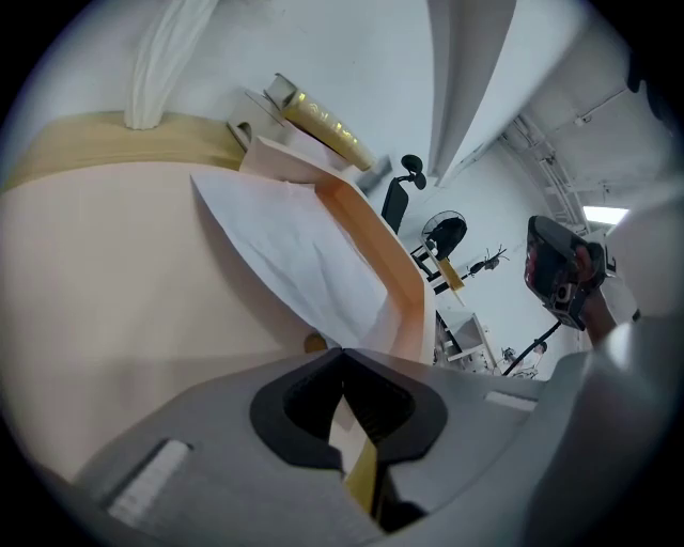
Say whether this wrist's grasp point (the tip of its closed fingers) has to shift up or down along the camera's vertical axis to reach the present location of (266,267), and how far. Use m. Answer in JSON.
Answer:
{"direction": "up", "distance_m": 0.057}

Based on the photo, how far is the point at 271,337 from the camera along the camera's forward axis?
0.114m

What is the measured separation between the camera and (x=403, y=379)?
0.212 ft

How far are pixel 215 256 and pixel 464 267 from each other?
350.6cm

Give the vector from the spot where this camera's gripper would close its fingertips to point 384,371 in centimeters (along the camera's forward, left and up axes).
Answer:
(-3.7, -1.4, 0.2)

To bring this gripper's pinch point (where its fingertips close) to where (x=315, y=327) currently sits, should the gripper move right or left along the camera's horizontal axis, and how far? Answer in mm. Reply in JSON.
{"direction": "left", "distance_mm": 31}

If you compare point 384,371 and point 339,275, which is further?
point 339,275

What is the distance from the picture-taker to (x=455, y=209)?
247.6 centimetres

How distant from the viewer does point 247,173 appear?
181 mm

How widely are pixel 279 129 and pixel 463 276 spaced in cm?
336.1

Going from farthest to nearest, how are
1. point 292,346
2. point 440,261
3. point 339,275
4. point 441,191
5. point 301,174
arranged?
point 441,191 → point 440,261 → point 301,174 → point 339,275 → point 292,346

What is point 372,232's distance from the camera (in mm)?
298

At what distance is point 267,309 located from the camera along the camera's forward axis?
0.403ft

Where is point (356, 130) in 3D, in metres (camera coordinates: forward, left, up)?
(0.496, -0.057, 0.533)

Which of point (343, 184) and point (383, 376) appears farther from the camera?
point (343, 184)

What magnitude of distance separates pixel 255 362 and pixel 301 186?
10.38 inches

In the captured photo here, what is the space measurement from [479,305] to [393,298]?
3571 millimetres

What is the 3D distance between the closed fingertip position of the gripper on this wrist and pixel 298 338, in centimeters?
4.7

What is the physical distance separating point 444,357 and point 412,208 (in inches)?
113.86

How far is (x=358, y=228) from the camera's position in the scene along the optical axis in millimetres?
308

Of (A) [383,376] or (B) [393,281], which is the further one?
(B) [393,281]

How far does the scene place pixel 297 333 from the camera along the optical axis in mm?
129

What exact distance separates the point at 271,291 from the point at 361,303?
110mm

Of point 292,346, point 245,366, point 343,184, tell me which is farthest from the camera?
point 343,184

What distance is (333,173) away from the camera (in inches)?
10.09

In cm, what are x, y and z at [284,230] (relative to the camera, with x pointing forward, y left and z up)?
(17.8, 6.5, 4.8)

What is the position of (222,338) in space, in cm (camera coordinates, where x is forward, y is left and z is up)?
(8.9, 7.9, -4.5)
